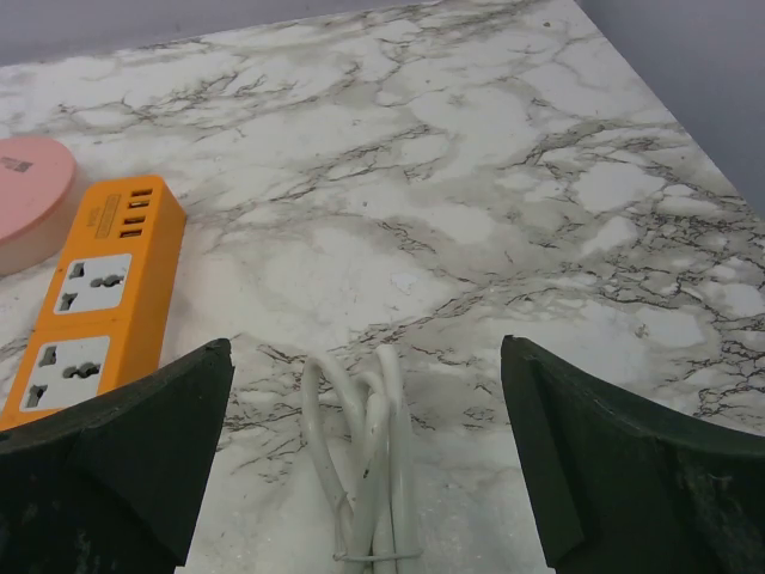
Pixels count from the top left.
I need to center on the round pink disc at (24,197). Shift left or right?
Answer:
Left.
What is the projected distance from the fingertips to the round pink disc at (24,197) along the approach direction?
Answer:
About 14.5 centimetres.
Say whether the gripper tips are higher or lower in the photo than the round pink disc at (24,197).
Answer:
Lower.
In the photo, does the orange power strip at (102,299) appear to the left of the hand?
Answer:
Yes.
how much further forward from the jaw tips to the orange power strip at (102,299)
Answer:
About 6.5 centimetres.
